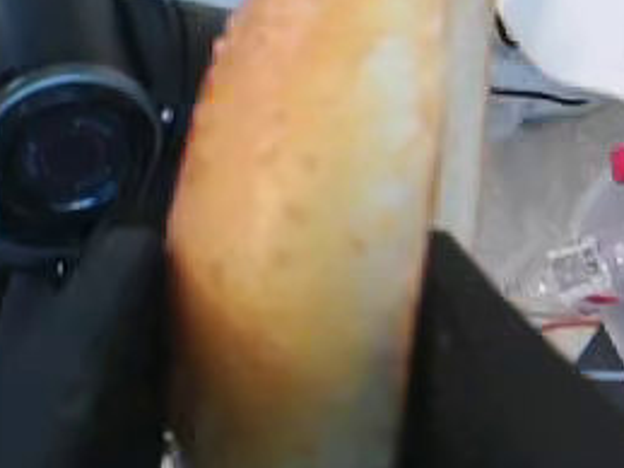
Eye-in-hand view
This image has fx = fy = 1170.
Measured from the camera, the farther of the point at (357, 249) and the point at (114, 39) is the point at (114, 39).
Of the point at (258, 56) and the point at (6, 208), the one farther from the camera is the point at (6, 208).
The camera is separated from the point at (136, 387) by 102 mm.
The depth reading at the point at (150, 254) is 112 mm.
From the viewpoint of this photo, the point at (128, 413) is 99 mm away.
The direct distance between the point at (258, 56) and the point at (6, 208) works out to 298 mm.
